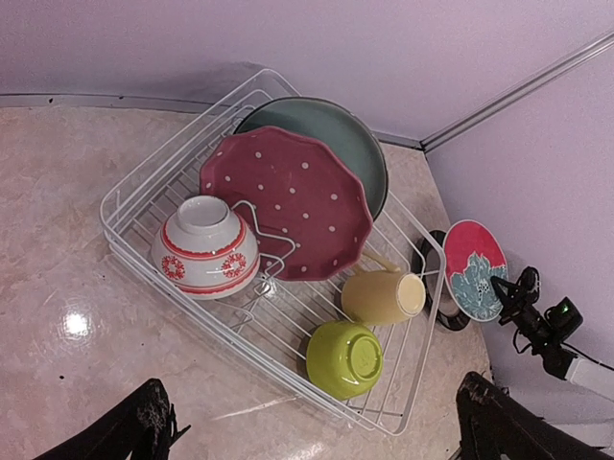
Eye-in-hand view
If the left side of the image is trimmed away right up to the gripper, is the pale yellow cup removed?
No.
Is the gripper's horizontal pixel coordinate larger or smaller than the pale yellow cup's, when x is measured from the right edge of the camera image?
Larger.
